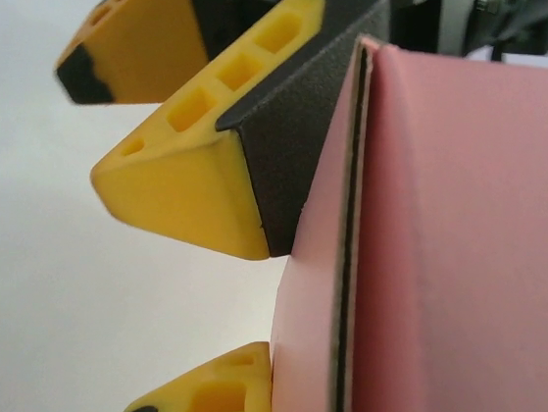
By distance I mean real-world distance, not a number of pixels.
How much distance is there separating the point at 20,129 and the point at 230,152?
13.23 inches

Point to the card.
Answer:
[479, 256]

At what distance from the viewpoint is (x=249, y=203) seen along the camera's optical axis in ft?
0.232

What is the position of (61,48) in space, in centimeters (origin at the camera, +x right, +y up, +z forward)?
(-23.7, 17.5, 43.4)

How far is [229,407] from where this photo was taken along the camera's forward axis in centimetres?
7.1

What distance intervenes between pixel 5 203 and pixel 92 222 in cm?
6.2

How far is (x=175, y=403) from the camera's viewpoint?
6.2cm

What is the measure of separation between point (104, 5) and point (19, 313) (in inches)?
7.56

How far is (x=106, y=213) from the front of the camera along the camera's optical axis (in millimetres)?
332

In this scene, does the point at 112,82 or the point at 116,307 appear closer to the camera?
the point at 112,82

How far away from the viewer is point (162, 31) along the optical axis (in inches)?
5.73

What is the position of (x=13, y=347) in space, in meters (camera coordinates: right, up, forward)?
(-0.151, -0.082, 0.221)

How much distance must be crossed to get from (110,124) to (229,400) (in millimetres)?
398

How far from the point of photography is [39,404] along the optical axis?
8.34 inches

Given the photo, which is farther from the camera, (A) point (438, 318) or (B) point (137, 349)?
(B) point (137, 349)

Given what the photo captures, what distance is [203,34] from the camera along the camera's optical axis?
0.153 metres

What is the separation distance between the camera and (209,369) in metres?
0.075

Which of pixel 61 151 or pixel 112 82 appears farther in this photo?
pixel 61 151
